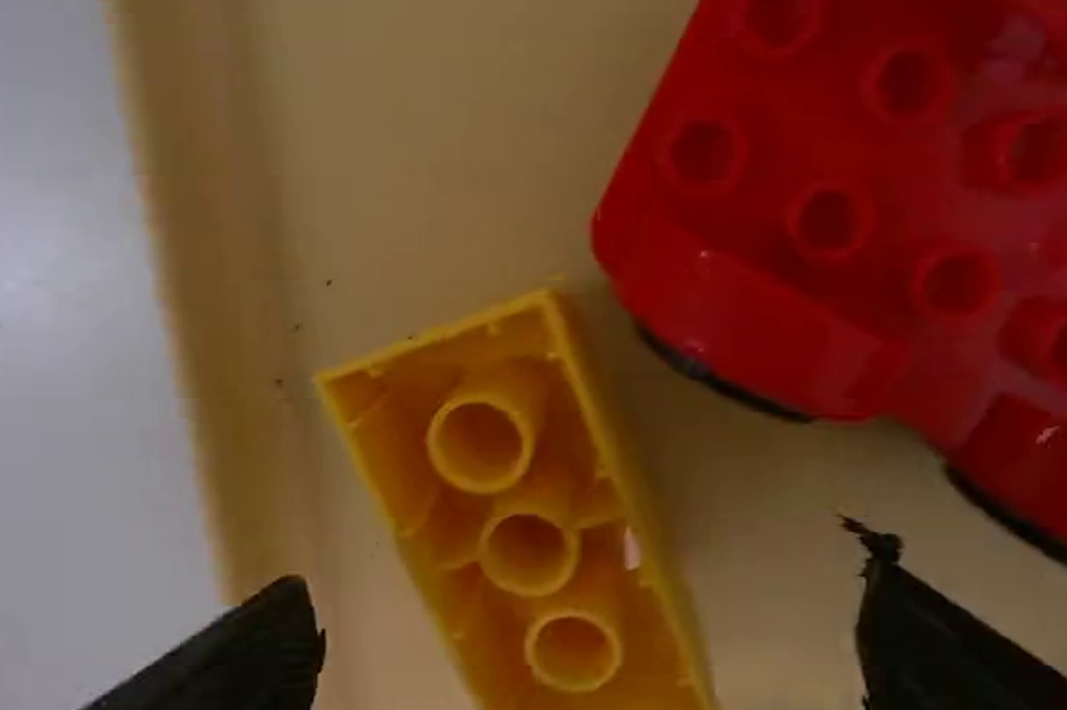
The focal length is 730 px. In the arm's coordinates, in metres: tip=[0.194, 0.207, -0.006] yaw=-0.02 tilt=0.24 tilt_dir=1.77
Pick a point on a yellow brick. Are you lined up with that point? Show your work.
Yellow brick: pixel (646, 590)
Spot straight below the gripper: (588, 595)
Gap right in the image ≈ 0.008 m
Gap up in the image ≈ -0.001 m
Image right, in the arm's axes = (cos(yaw), sin(yaw)) = (cos(-0.02), sin(-0.02)) = (1.000, -0.020)
Image up, in the arm's axes = (-sin(yaw), cos(yaw)) = (0.020, 1.000)
Move = gap right * image right + gap up * image up = 0.008 * (1.000, -0.020) + (-0.001) * (0.020, 1.000) = (0.008, -0.001) m
Goal = tip + move = (0.194, 0.207) + (0.008, -0.001) = (0.202, 0.206) m
Length of the move = sqrt(0.008^2 + (-0.001)^2) = 0.008 m
Lined up (within 0.02 m)? 0.008 < 0.02, so yes
